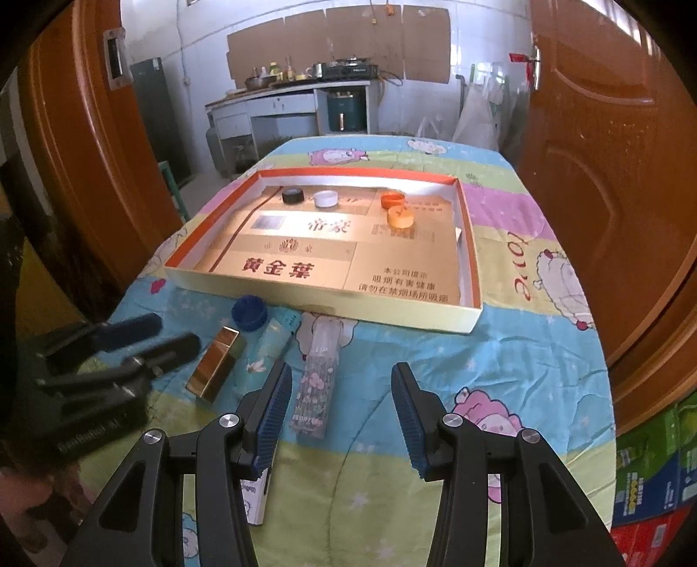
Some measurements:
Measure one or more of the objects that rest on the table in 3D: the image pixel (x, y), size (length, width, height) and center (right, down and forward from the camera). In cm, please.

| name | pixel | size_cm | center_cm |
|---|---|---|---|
| shallow cardboard box | [180, 268] | [31.4, 23.9, 3.1] | [-2.4, -7.0, 29.2] |

